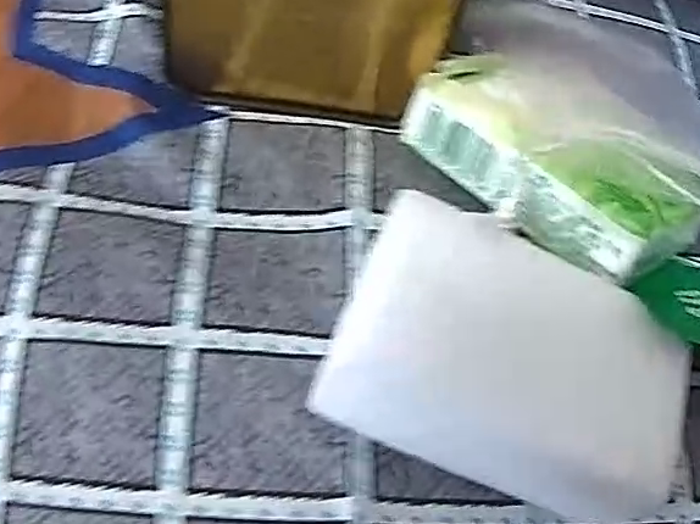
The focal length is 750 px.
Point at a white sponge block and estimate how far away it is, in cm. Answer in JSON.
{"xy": [477, 355], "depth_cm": 15.2}
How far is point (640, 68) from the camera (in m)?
0.231
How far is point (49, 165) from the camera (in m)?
0.186
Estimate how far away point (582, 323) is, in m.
0.164
